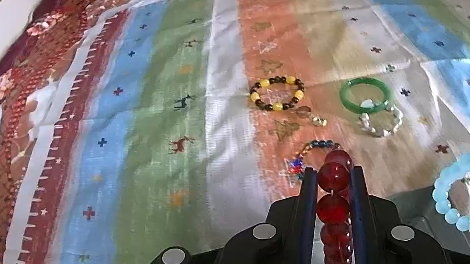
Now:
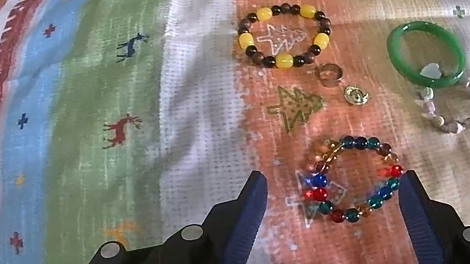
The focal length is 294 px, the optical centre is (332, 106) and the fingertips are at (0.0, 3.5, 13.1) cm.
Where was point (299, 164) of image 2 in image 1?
[286, 156]
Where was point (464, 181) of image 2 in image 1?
[392, 163]
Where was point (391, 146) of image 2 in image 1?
[341, 145]
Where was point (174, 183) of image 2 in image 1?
[215, 168]
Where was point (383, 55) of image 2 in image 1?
[336, 99]
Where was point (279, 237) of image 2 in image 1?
[275, 191]
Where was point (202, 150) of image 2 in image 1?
[232, 152]
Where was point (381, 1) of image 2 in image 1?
[336, 69]
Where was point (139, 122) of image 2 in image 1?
[193, 140]
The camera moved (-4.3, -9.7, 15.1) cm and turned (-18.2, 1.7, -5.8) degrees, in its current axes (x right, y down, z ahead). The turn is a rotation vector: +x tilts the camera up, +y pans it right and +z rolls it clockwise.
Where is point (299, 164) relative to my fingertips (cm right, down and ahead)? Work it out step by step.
In image 1: (286, 156)
Lens distortion: small
With the camera's turn undone = (286, 156) rotated by (18.2, -1.7, 5.8) degrees = (277, 57)
Disparity in y = 57 - 164 = -107 px
Pixels from centre = 57 - 106 = -49 px
Depth = (focal length · move down - pixels from centre · move ahead) / disparity = (294 · (-9.7) - (-49) · 15.1) / (-107) = (-2851.8 - (-739.9)) / (-107) = -2111.9 / (-107) = 19.7 cm
Right of the camera = (x - centre x) · depth / focal length = (299 - 332) · 19.7 / 294 = -2.2 cm
Down from the camera = (y - centre y) · depth / focal length = (164 - 106) · 19.7 / 294 = 3.9 cm
Offset = (right, down, depth) - fingertips = (-2.2, 3.9, 19.7) - (0.0, 3.5, 13.1) = (-2.2, 0.4, 6.6) cm
Between the fingers? no
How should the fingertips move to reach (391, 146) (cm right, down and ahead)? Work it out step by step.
In image 1: (341, 145)
Lens distortion: small
With the camera's turn undone = (341, 145) rotated by (18.2, -1.7, 5.8) degrees = (333, 51)
Disparity in y = 51 - 146 = -95 px
Pixels from centre = 51 - 106 = -55 px
Depth = (focal length · move down - pixels from centre · move ahead) / disparity = (294 · (-9.7) - (-55) · 15.1) / (-95) = (-2851.8 - (-830.5)) / (-95) = -2021.3 / (-95) = 21.3 cm
Right of the camera ≈ 4.4 cm
Down from the camera ≈ 3.0 cm
Offset = (right, down, depth) - fingertips = (4.4, 3.0, 21.3) - (0.0, 3.5, 13.1) = (4.4, -0.5, 8.2) cm
Between the fingers? no
